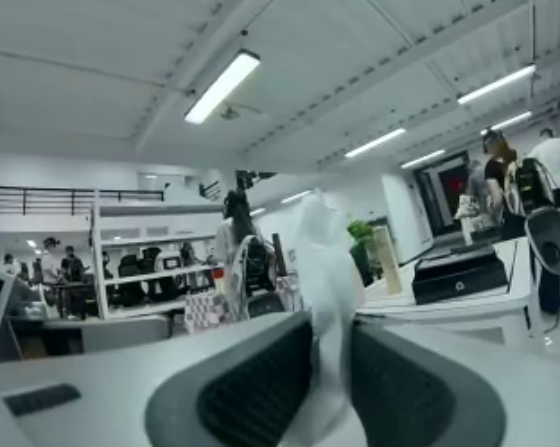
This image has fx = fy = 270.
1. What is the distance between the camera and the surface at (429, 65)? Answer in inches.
About 114.2 inches.
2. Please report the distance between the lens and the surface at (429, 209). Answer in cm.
About 510.4 centimetres.
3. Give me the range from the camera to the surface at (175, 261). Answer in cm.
About 362.5 centimetres.
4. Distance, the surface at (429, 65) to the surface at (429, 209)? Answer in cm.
About 310.8 centimetres.
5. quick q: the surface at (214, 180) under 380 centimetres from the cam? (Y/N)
N.
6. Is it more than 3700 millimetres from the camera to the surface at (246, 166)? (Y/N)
Y.
